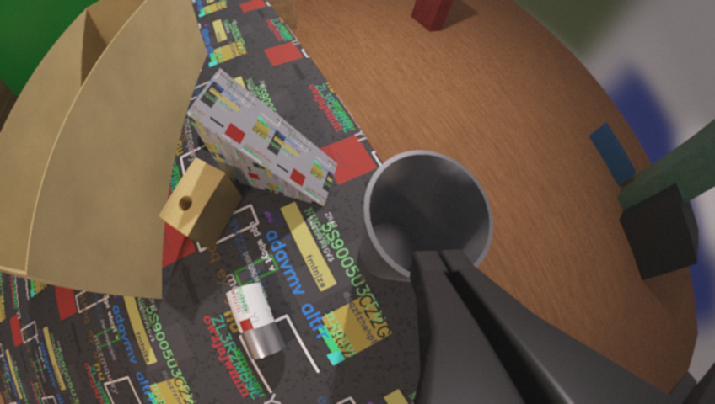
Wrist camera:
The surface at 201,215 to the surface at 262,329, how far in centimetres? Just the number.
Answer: 10.6
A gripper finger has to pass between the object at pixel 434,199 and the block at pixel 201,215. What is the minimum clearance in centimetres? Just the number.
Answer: 12.3
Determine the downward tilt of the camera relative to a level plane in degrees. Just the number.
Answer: 67
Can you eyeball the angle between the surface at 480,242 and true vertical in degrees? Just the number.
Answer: 7
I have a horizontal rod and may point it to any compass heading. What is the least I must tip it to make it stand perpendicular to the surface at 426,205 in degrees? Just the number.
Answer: 7
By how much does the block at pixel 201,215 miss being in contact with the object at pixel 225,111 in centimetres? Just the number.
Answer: 1.0
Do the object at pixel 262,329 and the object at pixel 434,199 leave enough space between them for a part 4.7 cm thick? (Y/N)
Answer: Y.
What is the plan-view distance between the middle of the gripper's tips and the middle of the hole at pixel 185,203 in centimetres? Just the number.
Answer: 17.5
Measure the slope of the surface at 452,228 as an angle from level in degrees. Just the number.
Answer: 83
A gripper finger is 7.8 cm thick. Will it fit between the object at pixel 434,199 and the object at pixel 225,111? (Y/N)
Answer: N.
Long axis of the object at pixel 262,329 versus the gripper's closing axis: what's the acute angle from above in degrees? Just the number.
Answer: 66
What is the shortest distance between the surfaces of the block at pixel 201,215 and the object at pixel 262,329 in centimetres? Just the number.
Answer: 5.0
